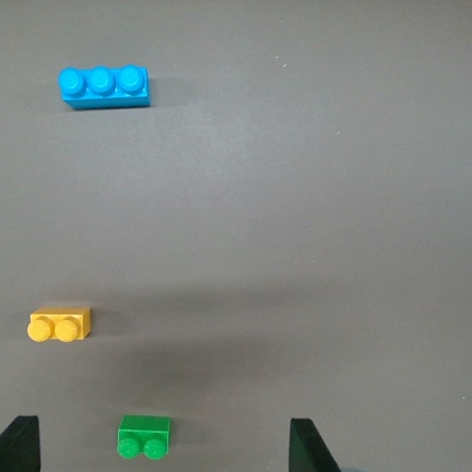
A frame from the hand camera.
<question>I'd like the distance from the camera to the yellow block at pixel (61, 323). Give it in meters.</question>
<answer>I'd say 0.479 m.</answer>
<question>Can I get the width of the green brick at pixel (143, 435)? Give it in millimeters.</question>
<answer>My estimate is 65 mm.</answer>
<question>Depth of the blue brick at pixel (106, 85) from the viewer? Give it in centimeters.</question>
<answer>Close to 44.7 cm.</answer>
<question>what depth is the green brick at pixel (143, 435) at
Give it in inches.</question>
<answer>Approximately 20.4 in.</answer>
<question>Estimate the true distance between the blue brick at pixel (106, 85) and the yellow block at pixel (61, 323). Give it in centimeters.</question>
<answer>Roughly 26.5 cm.</answer>
